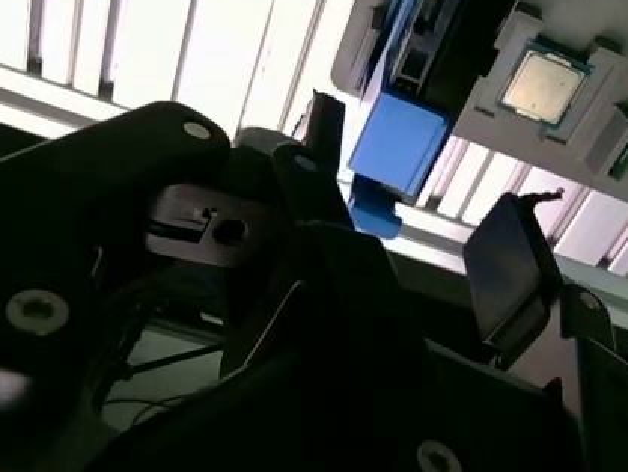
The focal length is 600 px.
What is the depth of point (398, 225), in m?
0.18
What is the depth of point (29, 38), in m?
0.32
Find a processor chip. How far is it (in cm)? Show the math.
Pixel: (545, 83)
Endpoints: (528, 117), (558, 56)
Span in pixels = sqrt((558 - 528)^2 + (117 - 56)^2) = 68 px
True span ≈ 3.3 cm
Depth = focal length * true span / span in pixels = 600 * 3.3 / 68 = 29.1 cm
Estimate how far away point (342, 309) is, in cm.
7.9
